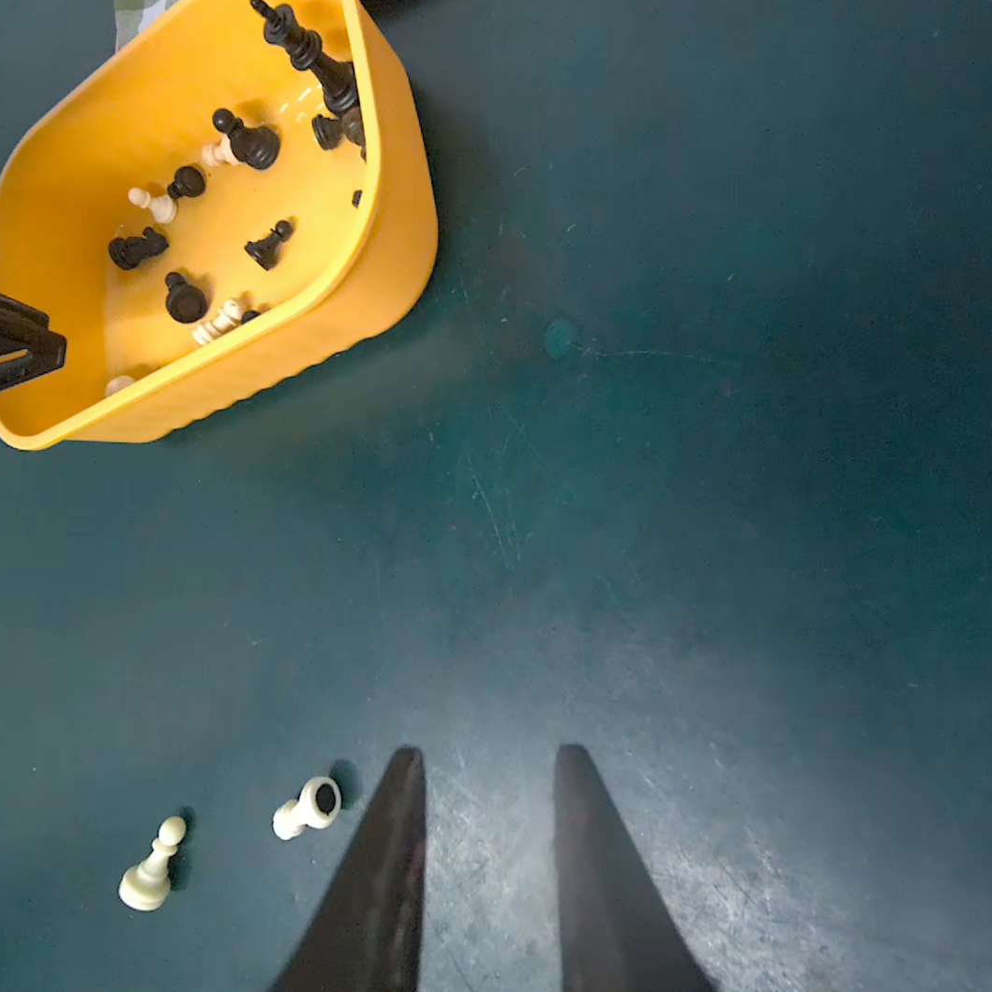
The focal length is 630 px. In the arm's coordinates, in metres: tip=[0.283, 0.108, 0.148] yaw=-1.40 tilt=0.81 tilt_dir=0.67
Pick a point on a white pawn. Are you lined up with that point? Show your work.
White pawn: pixel (147, 879)
Going straight down, the gripper lands at: (656, 676)
Error right in the picture ≈ -0.232 m
Error up in the picture ≈ -0.097 m
Picture right, in the arm's axes = (cos(yaw), sin(yaw)) = (cos(-1.40), sin(-1.40)) = (0.170, -0.985)
Picture up, in the arm's axes = (-sin(yaw), cos(yaw)) = (0.985, 0.170)
Move = error right × picture right + error up × picture up = -0.232 × (0.170, -0.985) + (-0.097) × (0.985, 0.170) = (-0.135, 0.212) m
Goal = tip + move = (0.283, 0.108) + (-0.135, 0.212) = (0.148, 0.320) m
Length of the move = √((-0.135)² + 0.212²) = 0.251 m
Lined up (within 0.02 m)? 0.251 ≥ 0.02, so no
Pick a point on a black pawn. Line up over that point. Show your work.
Black pawn: pixel (253, 142)
Going straight down, the gripper lands at: (656, 676)
Error right in the picture ≈ -0.184 m
Error up in the picture ≈ 0.237 m
Picture right, in the arm's axes = (cos(yaw), sin(yaw)) = (cos(-1.40), sin(-1.40)) = (0.170, -0.985)
Picture up, in the arm's axes = (-sin(yaw), cos(yaw)) = (0.985, 0.170)
Move = error right × picture right + error up × picture up = -0.184 × (0.170, -0.985) + 0.237 × (0.985, 0.170) = (0.202, 0.222) m
Goal = tip + move = (0.283, 0.108) + (0.202, 0.222) = (0.485, 0.330) m
Length of the move = √(0.202² + 0.222²) = 0.300 m
Already lined up (within 0.02 m)? 0.300 ≥ 0.02, so no
